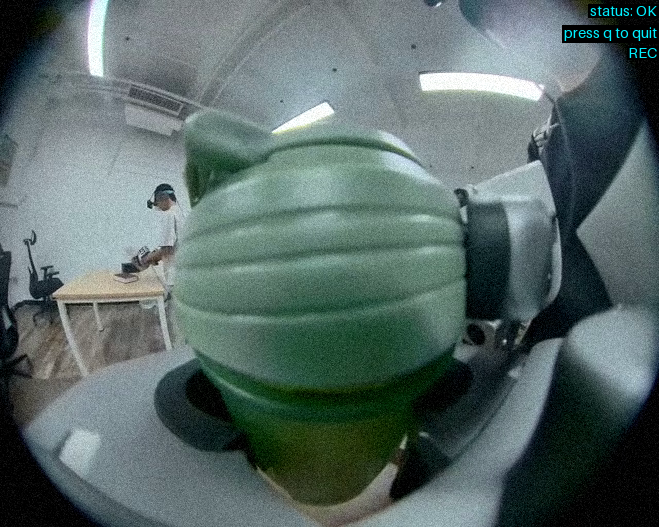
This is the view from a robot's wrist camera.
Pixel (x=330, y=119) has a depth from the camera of two hundred thirty-eight centimetres.
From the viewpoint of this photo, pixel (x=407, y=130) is two hundred thirty-five centimetres away.
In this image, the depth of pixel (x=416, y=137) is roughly two hundred forty-seven centimetres.
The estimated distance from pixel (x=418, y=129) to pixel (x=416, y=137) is twenty-four centimetres.
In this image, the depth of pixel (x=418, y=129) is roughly two hundred twenty-four centimetres.
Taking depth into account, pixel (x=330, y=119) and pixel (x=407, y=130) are one hundred fifty-five centimetres apart.
